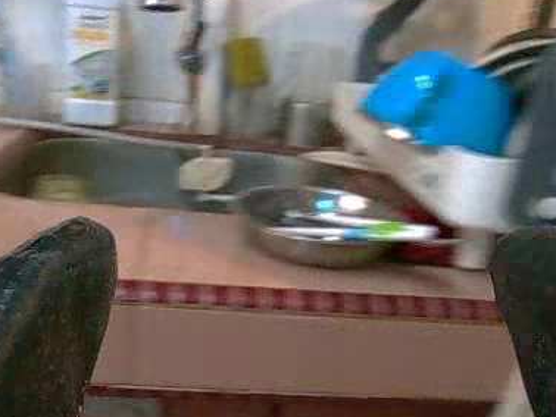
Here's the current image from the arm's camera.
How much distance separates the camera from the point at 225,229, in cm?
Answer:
roughly 49.6 cm
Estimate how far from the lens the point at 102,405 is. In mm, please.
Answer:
roughly 450 mm
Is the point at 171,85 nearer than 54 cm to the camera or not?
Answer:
nope
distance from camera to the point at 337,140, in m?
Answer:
roughly 0.861 m
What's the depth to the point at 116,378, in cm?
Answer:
roughly 38.7 cm
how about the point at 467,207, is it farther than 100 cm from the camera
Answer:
nope
